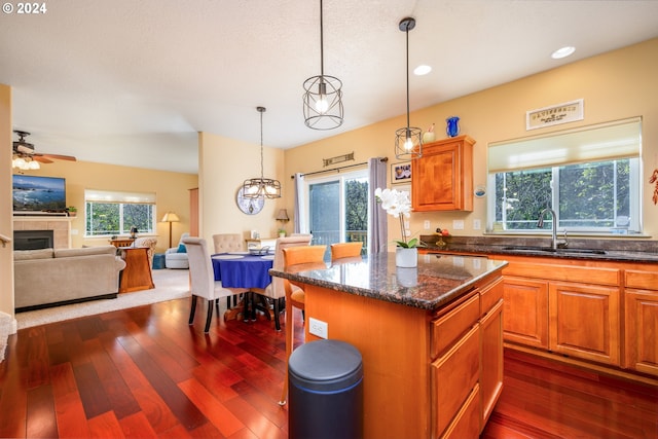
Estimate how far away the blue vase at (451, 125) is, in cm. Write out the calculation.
Edge pixels: (452, 116), (452, 137)
True span ≈ 26.1 cm
Span in the image = 137 − 116 = 21 px
Focal length ≈ 270 px
Depth = focal length × true span ÷ span in the image = 270 × 26.1 ÷ 21 = 335.6 cm
